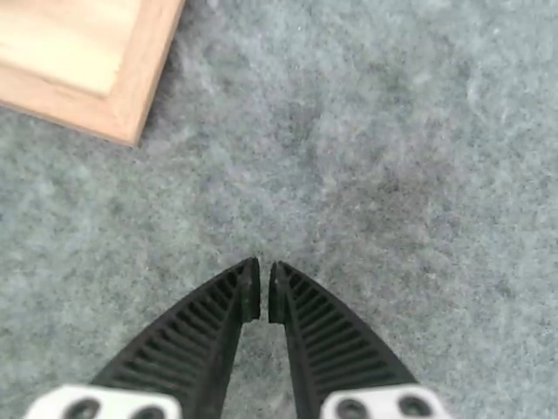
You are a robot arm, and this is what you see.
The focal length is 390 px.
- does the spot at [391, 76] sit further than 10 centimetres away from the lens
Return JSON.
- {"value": true}
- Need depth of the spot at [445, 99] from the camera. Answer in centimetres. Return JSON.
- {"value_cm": 15.5}
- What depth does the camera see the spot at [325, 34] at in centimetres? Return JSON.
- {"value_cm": 14.5}
